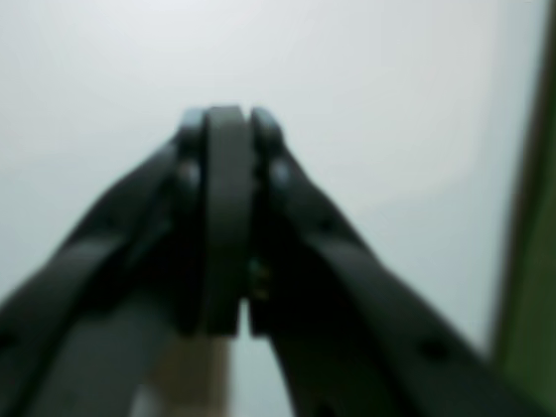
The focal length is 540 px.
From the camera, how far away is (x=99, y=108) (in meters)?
0.11

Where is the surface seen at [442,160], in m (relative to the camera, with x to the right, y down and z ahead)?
(0.043, -0.013, 0.148)

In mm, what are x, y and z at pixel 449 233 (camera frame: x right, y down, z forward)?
(44, 6, 149)

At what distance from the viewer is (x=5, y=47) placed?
0.337ft

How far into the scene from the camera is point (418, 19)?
0.14 meters

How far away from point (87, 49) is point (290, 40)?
0.157ft

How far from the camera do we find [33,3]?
4.13 inches

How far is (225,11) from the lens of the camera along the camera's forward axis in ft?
0.40

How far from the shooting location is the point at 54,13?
0.11m

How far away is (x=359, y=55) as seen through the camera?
137 millimetres

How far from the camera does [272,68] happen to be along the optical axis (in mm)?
127

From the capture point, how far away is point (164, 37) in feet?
0.38

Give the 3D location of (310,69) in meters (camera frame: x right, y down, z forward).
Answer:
(0.008, -0.034, 0.131)
